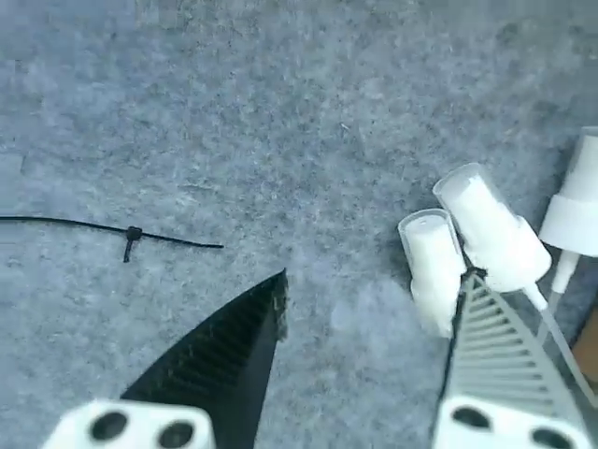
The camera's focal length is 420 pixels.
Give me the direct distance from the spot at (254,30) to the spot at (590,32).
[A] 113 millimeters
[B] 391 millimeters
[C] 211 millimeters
[A]
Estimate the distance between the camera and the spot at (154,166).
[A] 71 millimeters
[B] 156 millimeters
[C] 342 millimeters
[B]
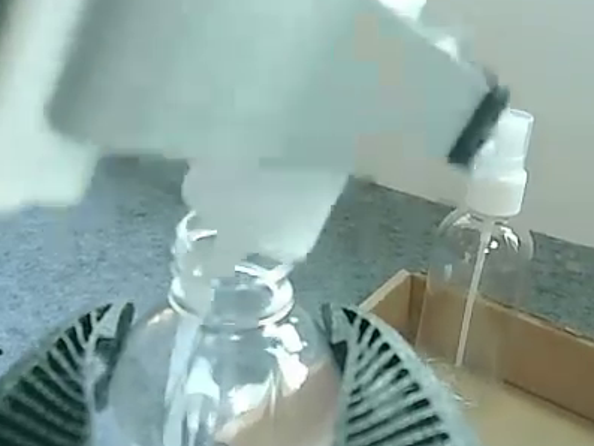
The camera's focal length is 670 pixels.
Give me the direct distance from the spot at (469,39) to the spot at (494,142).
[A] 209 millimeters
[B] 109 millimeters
[A]
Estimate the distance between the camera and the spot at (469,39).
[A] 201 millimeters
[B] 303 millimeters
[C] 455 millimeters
[C]
